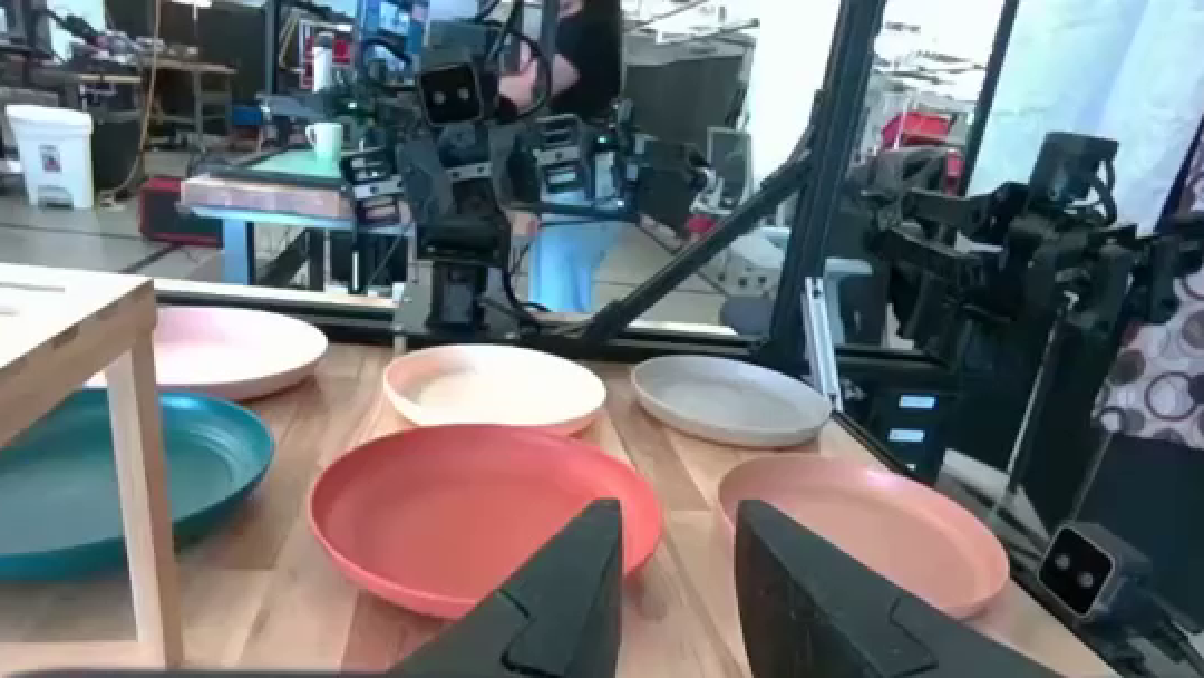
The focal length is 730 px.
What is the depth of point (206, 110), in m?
4.195
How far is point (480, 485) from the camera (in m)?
0.473
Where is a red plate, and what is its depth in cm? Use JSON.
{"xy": [442, 502], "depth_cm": 44.8}
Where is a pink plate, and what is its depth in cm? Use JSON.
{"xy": [868, 509], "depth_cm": 53.2}
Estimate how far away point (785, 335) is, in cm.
81.5
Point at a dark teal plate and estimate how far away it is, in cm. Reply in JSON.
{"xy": [25, 520], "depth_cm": 38.4}
